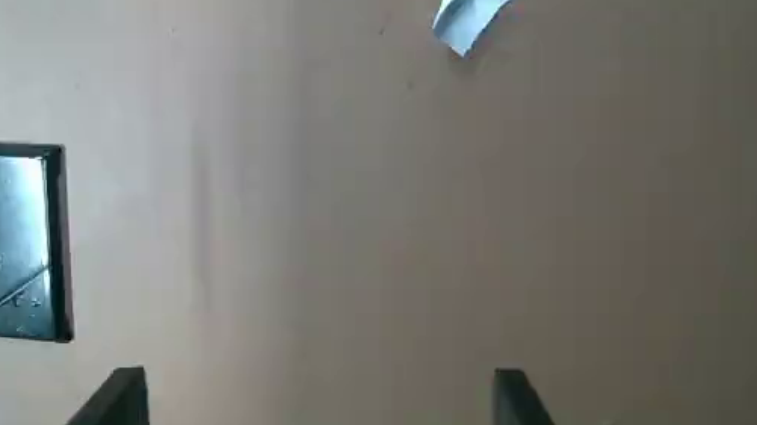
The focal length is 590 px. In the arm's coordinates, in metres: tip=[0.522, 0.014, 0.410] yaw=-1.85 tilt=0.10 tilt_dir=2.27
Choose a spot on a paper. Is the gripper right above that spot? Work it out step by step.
Paper: at (467, 9)
Where the gripper would land: (372, 144)
Offset right in the image ~ 0.085 m
Offset up in the image ~ 0.122 m
Image right, in the arm's axes = (cos(yaw), sin(yaw)) = (cos(-1.85), sin(-1.85)) = (-0.276, -0.961)
Image up, in the arm's axes = (-sin(yaw), cos(yaw)) = (0.961, -0.276)
Move = offset right * image right + offset up * image up = 0.085 * (-0.276, -0.961) + 0.122 * (0.961, -0.276) = (0.094, -0.115) m
Target = tip + move = (0.522, 0.014) + (0.094, -0.115) = (0.616, -0.101) m
Length of the move = sqrt(0.094**2 + (-0.115)**2) = 0.149 m
Lined up (within 0.02 m)? 0.149 >= 0.02, so no
